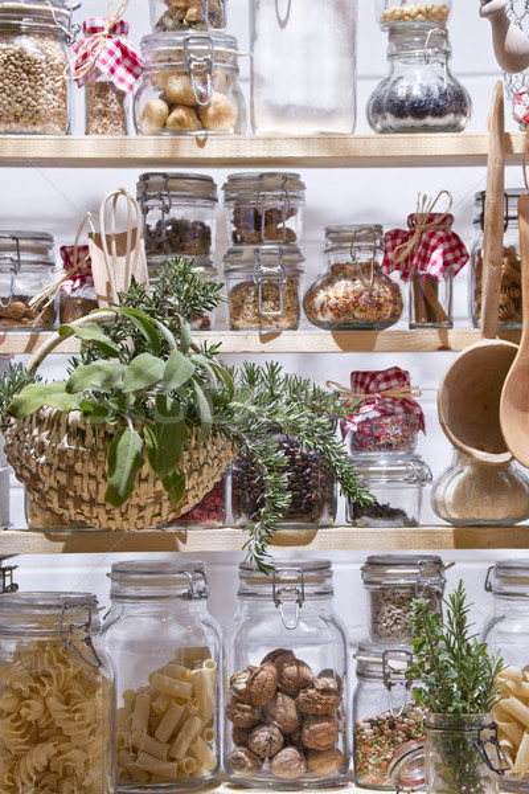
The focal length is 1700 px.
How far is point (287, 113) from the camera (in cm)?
167.9
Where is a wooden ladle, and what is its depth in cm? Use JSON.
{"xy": [488, 353], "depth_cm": 163.7}
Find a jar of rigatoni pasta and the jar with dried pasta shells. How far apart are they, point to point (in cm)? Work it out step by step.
Jar of rigatoni pasta: at (163, 676), depth ~ 163.5 cm
Jar with dried pasta shells: at (507, 266), depth ~ 168.4 cm
Gap across the image ~ 52.1 cm
Depth gap = 168.4 - 163.5 = 4.9 cm
Distance = sqrt(gap across the image**2 + depth gap**2) = sqrt(52.1**2 + 4.9**2) = 52.3 cm
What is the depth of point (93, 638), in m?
1.602
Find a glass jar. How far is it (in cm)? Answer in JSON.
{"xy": [284, 679], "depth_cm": 163.3}
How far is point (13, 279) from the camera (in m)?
1.694
